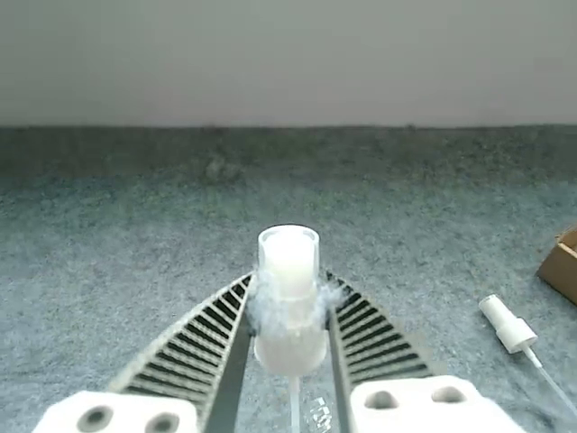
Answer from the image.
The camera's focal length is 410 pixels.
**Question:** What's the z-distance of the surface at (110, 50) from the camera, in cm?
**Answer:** Somewhere near 42.1 cm.

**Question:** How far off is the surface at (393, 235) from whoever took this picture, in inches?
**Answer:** 15.0 in.

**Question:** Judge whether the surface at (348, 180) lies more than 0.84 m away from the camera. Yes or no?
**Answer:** no

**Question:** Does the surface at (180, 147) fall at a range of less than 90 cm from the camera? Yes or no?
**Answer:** yes

